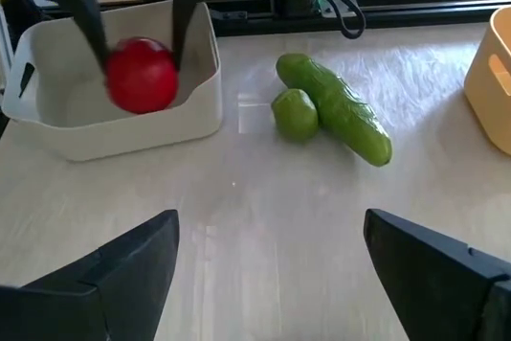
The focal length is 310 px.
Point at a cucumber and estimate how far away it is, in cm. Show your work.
Pixel: (347, 116)
Endpoints: (321, 123), (351, 91)
Apparent size = sqrt((351 - 321)^2 + (123 - 91)^2) = 44 px
Real size ≈ 4.3 cm
Distance = focal length * real size / apparent size = 310 * 4.3 / 44 = 30.3 cm
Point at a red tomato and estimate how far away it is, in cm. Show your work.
Pixel: (141, 69)
Endpoints: (142, 37), (142, 113)
Apparent size = 113 - 37 = 76 px
Real size ≈ 6.6 cm
Distance = focal length * real size / apparent size = 310 * 6.6 / 76 = 26.9 cm
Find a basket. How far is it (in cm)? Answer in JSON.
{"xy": [57, 102], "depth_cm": 37.0}
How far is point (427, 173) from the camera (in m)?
0.303
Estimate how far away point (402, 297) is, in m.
0.085
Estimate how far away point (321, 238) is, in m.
0.277
